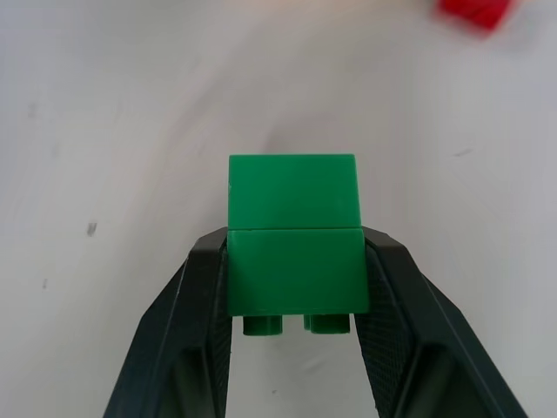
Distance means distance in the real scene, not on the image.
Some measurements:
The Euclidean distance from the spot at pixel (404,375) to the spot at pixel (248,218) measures 46 millimetres.
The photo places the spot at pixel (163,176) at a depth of 139 millimetres.
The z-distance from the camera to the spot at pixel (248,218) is 82 millimetres.
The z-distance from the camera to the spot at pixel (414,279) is 67 millimetres.
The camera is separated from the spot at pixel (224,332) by 69 millimetres.
